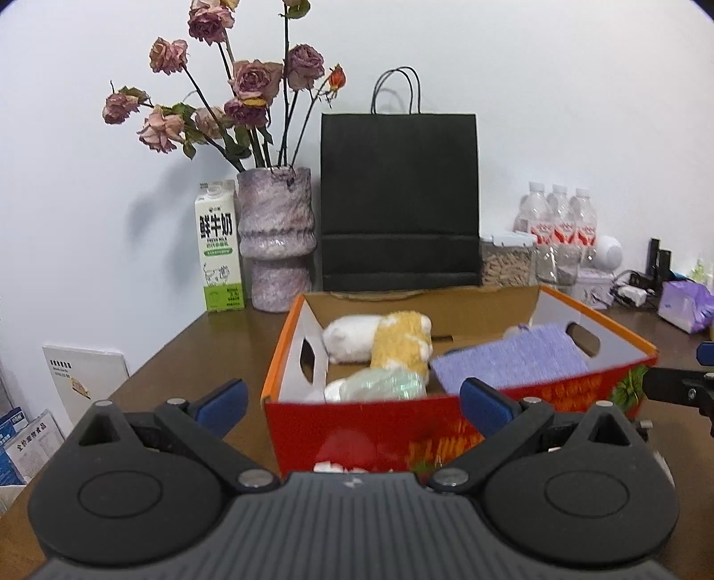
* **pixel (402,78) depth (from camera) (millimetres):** 540
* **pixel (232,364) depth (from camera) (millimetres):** 386
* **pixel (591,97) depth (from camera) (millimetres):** 512
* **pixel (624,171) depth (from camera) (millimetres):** 558
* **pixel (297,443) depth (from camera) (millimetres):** 196
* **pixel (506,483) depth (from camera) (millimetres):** 54
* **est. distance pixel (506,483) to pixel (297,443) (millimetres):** 167
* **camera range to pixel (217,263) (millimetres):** 553
